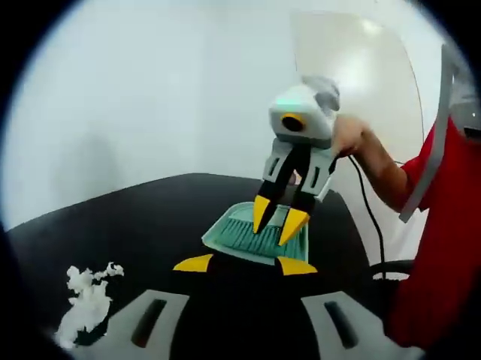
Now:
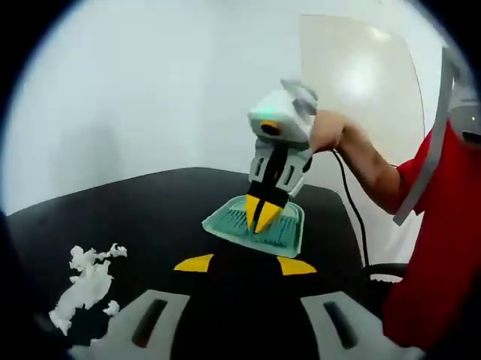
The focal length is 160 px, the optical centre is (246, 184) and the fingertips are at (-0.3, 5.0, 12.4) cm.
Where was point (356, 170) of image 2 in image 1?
[368, 169]
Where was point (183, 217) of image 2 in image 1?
[188, 222]
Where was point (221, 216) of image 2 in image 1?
[223, 227]
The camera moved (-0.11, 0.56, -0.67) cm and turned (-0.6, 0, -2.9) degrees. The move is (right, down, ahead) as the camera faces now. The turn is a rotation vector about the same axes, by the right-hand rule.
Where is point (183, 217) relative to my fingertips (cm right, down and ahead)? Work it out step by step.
Match in image 1: (188, 222)
Lens distortion: small
Without the rotation = (188, 222) rotated by (0.6, 0, 2.9) degrees = (186, 217)
Parallax in x = 186 - 183 = 3 px, too small to triangulate
Depth ≈ 27.0 cm
Right of the camera ≈ -11.4 cm
Down from the camera ≈ 5.9 cm
From the fingertips = (right, down, depth) - fingertips = (-11.4, 5.9, 27.0) - (-0.3, 5.0, 12.4) = (-11.1, 0.9, 14.6) cm
Would closing now pinch that exact spot? no
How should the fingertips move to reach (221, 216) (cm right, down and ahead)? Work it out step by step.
Match in image 1: (223, 227)
Lens distortion: small
Without the rotation = (223, 227) rotated by (0.6, 0, 2.9) degrees = (221, 224)
Parallax in y = 224 - 216 = 8 px, too small to triangulate
Depth ≈ 26.9 cm
Right of the camera ≈ -4.3 cm
Down from the camera ≈ 5.5 cm
From the fingertips = (right, down, depth) - fingertips = (-4.3, 5.5, 26.9) - (-0.3, 5.0, 12.4) = (-4.0, 0.5, 14.5) cm
Would closing now pinch that exact spot? no
